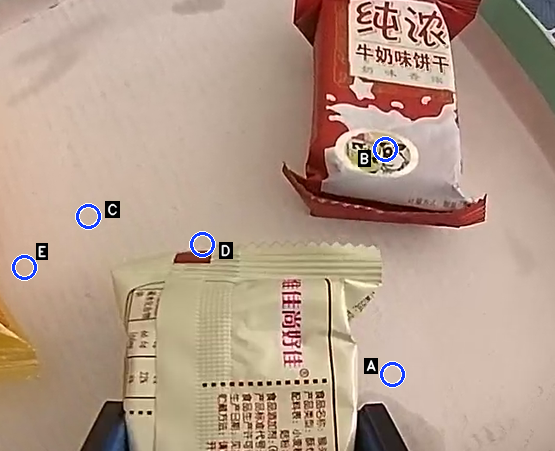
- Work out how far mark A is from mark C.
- roughly 100 mm
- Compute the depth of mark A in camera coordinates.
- roughly 141 mm
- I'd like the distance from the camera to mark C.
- roughly 153 mm
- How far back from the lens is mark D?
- roughly 151 mm
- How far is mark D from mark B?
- roughly 58 mm
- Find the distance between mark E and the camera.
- roughly 147 mm
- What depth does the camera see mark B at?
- roughly 132 mm
